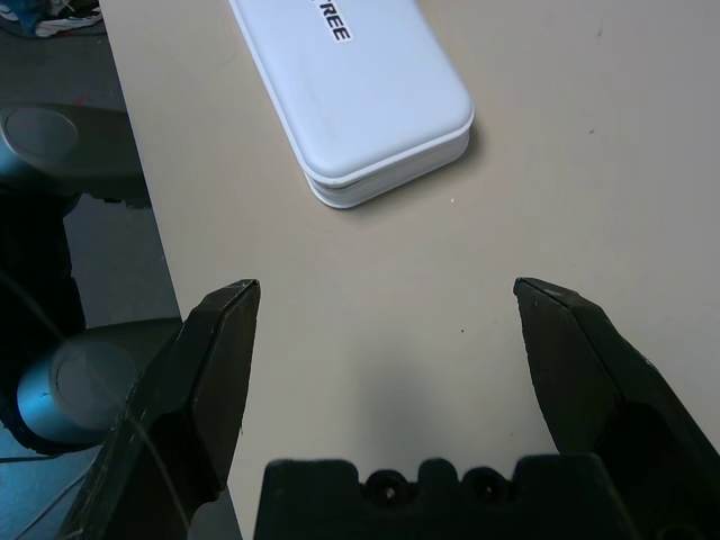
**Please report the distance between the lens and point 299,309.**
21.6 centimeters

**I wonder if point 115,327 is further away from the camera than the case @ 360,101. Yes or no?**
yes

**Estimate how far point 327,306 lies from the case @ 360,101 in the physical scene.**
10.1 centimeters

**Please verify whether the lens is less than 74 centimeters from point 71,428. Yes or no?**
yes

